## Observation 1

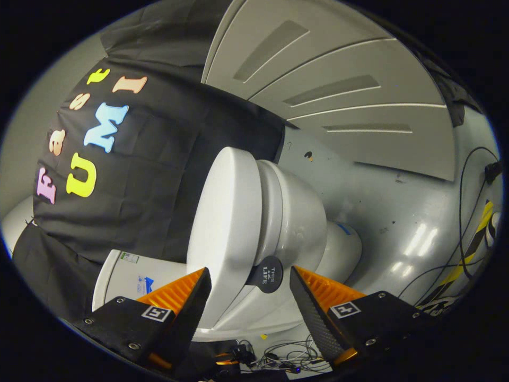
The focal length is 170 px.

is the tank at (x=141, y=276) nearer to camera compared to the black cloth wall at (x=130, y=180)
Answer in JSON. {"estimate": true}
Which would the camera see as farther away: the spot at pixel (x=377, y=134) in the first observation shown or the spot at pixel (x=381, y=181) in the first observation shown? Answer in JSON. {"estimate": "spot at pixel (x=381, y=181) in the first observation shown"}
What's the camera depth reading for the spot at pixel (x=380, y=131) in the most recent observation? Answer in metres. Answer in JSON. {"estimate_m": 0.228}
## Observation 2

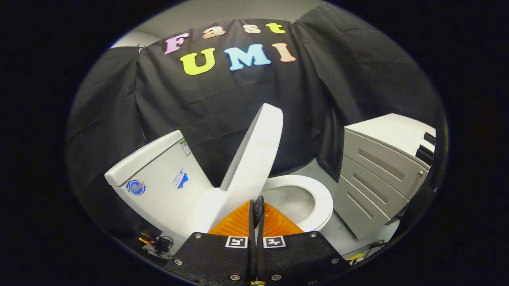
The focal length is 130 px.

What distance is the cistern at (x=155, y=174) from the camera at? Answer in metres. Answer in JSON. {"estimate_m": 0.246}
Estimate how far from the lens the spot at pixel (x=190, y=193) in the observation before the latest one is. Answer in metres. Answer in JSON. {"estimate_m": 1.011}
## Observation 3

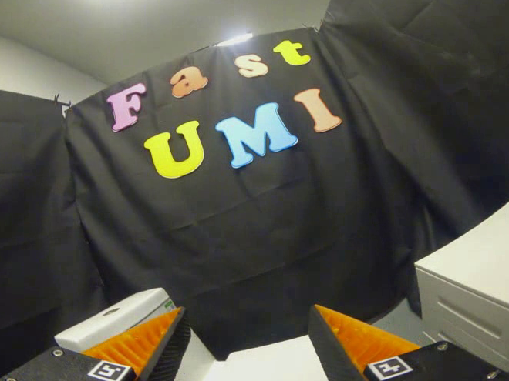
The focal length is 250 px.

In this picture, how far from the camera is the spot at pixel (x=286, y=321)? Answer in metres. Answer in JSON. {"estimate_m": 1.069}
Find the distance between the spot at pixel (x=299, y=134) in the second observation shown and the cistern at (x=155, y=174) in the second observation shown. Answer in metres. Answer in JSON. {"estimate_m": 1.129}
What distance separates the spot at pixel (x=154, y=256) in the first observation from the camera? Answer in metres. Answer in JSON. {"estimate_m": 0.976}
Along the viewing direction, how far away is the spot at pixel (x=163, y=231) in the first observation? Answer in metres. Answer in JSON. {"estimate_m": 0.985}
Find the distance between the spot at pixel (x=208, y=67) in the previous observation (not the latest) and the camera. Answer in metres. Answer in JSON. {"estimate_m": 0.841}
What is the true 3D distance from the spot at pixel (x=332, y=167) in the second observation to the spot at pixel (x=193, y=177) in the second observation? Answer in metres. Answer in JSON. {"estimate_m": 1.197}
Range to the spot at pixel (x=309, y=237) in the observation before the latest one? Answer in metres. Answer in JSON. {"estimate_m": 0.063}
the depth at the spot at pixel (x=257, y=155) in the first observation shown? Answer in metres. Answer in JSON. {"estimate_m": 1.117}
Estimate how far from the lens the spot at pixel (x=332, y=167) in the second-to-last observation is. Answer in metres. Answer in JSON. {"estimate_m": 1.126}
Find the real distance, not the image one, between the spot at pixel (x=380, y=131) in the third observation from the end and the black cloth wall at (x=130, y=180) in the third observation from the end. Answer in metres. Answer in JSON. {"estimate_m": 1.175}
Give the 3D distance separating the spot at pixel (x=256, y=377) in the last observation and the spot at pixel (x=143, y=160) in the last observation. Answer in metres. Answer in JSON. {"estimate_m": 1.274}
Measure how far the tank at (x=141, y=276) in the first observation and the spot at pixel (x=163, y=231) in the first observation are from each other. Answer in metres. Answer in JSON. {"estimate_m": 0.677}
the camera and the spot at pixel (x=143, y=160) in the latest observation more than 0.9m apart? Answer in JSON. {"estimate": true}
